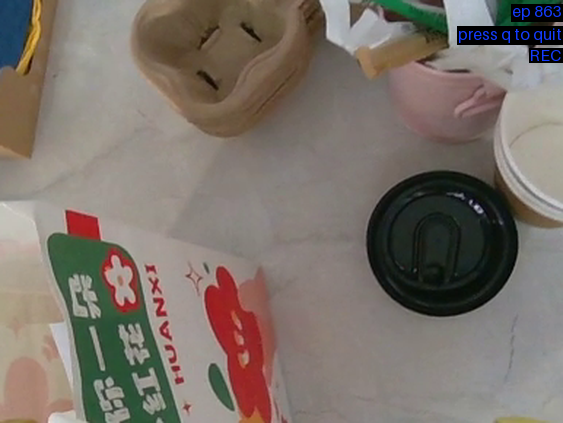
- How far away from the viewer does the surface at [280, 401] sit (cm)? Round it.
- 36 cm
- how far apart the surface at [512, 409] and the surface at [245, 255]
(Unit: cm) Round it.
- 21 cm
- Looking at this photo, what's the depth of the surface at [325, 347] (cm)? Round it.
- 40 cm
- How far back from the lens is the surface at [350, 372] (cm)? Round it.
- 40 cm
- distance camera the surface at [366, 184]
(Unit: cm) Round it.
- 42 cm
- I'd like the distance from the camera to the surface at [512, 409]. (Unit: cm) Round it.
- 37 cm
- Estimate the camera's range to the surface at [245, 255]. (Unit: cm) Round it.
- 43 cm
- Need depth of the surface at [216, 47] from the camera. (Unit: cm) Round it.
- 42 cm
